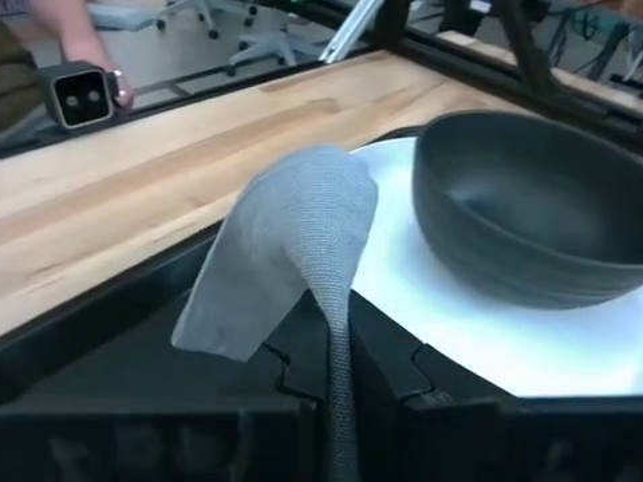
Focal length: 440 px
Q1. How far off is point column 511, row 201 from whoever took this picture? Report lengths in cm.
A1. 32.2

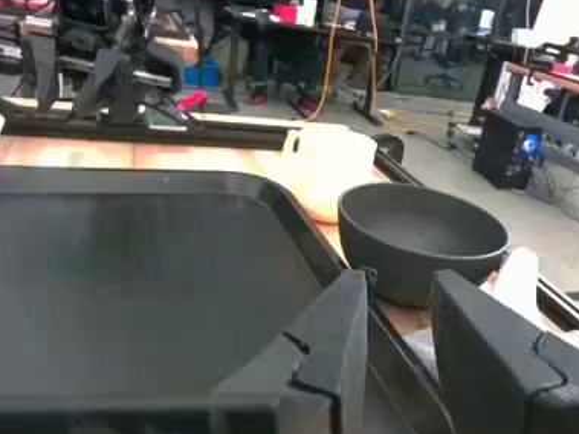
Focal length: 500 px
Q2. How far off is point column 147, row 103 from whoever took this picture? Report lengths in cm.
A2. 71.2

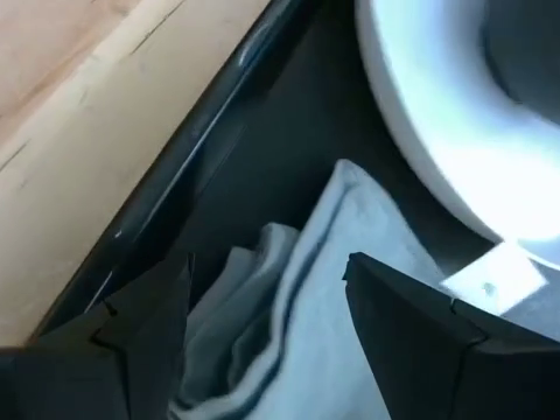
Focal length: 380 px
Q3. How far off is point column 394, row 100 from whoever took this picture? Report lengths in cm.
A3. 18.1

